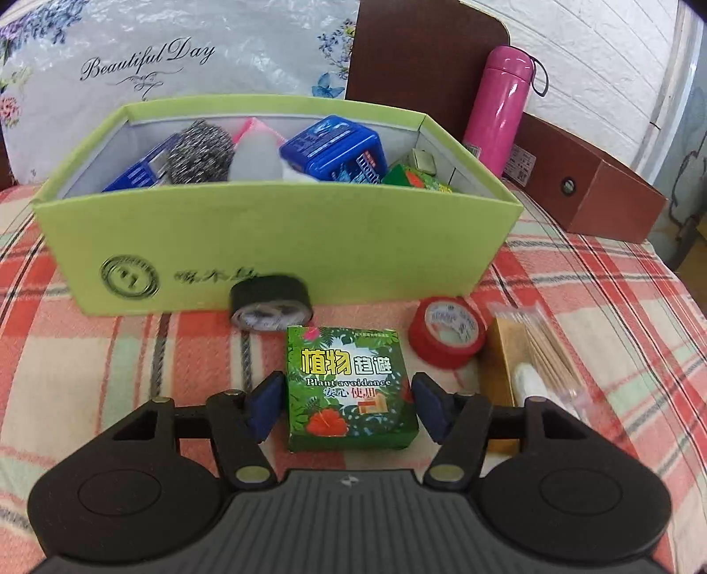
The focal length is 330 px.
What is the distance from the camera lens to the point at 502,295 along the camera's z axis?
248 millimetres

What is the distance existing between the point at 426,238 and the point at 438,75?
0.301m

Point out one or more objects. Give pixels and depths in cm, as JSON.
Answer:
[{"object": "big green box", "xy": [274, 239], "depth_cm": 15.7}, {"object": "checked cloth", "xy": [111, 353], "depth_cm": 15.1}]

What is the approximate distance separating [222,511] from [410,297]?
18.8cm

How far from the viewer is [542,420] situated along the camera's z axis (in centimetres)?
8.0

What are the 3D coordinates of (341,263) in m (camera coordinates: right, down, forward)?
(-0.004, -0.019, 0.181)

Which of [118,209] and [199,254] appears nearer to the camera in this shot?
[118,209]

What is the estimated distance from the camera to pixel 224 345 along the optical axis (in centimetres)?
17.2

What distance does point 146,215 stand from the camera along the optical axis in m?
0.126

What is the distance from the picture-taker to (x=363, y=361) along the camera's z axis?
5.70 inches

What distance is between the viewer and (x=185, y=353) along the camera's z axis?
16.3cm

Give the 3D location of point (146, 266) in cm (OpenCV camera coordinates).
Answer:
(-10.6, -1.7, 14.8)

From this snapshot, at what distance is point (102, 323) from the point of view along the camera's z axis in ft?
0.533

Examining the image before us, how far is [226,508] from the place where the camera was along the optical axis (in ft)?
0.165

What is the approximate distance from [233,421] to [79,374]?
0.134 m

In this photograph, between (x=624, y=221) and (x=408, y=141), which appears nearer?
(x=408, y=141)

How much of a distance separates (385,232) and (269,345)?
0.088 m

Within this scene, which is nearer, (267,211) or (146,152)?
(267,211)
